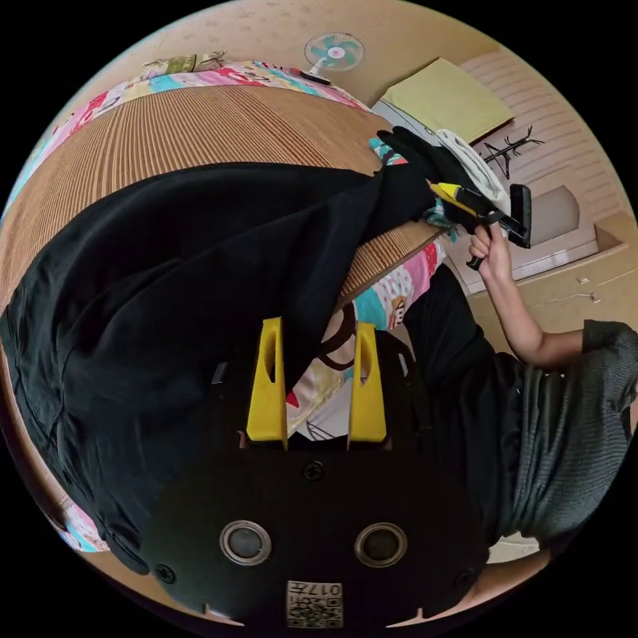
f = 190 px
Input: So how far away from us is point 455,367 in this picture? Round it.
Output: 43 cm.
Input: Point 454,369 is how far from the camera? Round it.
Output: 43 cm.
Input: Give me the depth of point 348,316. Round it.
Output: 25 cm.
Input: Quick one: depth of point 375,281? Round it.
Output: 29 cm.
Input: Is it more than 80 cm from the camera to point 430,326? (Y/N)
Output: N.
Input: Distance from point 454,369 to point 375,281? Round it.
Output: 37 cm.
